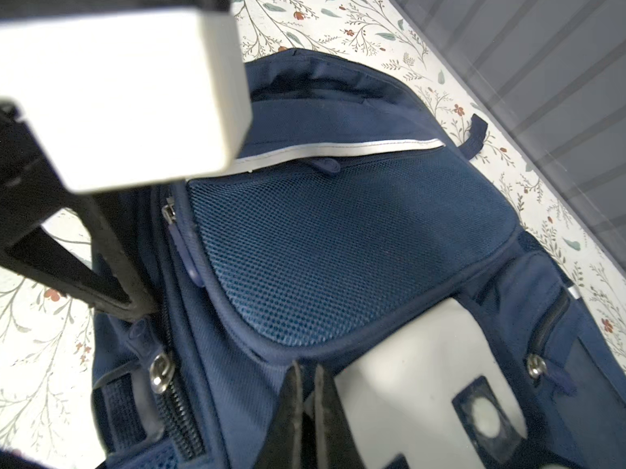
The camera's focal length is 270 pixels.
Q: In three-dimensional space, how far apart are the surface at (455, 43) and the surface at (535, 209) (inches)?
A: Estimated: 10.9 in.
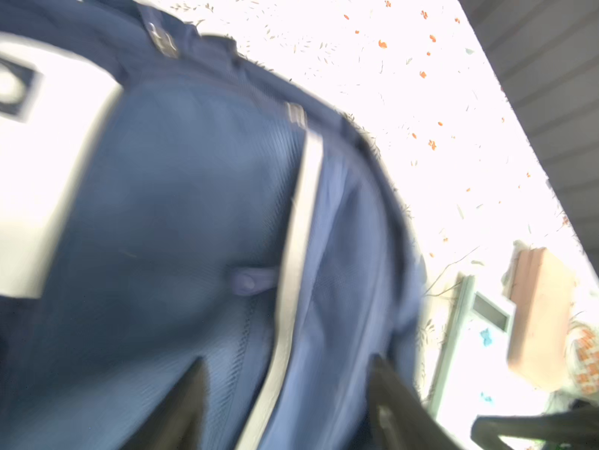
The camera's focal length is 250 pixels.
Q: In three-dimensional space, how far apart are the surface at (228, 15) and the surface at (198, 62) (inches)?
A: Estimated: 6.9 in.
